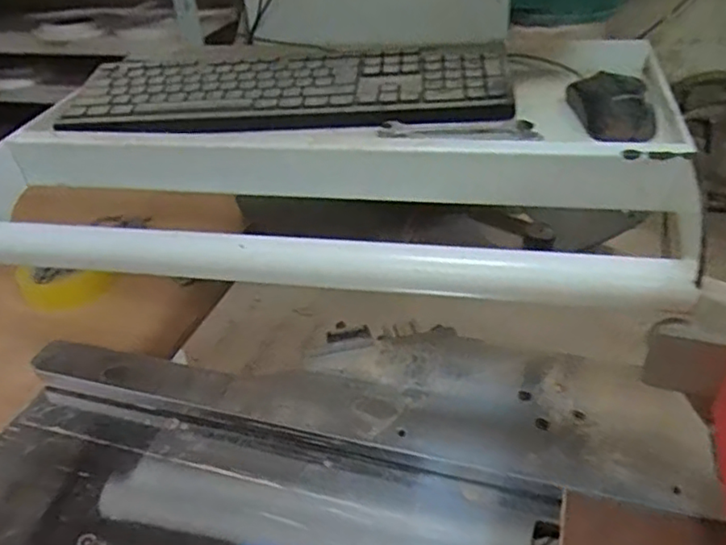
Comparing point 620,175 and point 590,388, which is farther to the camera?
point 590,388

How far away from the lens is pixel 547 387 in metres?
0.615

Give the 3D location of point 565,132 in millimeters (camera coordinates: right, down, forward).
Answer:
(177, -122, 552)

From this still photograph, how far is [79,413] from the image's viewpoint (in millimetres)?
659

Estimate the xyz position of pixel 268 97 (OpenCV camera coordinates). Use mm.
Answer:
(-88, -163, 586)

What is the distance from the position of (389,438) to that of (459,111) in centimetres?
30.2

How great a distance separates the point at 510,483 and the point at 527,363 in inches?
5.49

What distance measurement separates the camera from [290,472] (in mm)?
588

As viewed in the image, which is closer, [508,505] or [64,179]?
[508,505]

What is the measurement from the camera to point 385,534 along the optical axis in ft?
1.784

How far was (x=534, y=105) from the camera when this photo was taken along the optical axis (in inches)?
22.55

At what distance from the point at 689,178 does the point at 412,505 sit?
1.138ft

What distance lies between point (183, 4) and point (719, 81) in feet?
6.719

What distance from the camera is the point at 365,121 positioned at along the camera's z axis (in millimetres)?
562

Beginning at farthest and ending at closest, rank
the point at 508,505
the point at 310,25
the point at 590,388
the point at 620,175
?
the point at 310,25 → the point at 590,388 → the point at 508,505 → the point at 620,175

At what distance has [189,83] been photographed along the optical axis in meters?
0.613

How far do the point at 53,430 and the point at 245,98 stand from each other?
38.8 centimetres

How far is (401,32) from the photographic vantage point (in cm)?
72.5

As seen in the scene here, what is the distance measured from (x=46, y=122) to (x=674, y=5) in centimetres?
238.9

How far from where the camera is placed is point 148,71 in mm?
643

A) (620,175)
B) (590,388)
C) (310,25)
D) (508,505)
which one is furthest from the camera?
(310,25)

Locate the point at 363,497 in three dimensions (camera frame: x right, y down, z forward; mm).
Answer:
(0, 202, 566)

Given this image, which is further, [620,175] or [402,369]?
[402,369]
